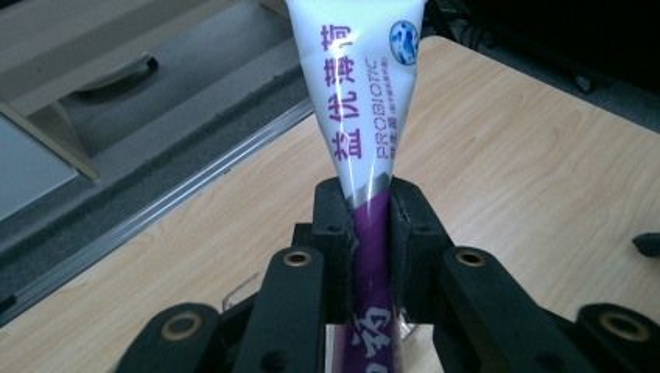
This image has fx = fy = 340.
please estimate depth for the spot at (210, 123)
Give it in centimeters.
143.1 cm

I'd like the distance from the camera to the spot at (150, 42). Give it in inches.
46.8 in

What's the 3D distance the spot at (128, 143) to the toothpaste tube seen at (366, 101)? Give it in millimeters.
1613 mm

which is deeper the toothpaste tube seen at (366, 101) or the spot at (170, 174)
The spot at (170, 174)

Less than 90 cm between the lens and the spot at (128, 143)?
Nope

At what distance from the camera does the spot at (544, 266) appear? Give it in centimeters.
31.1 cm

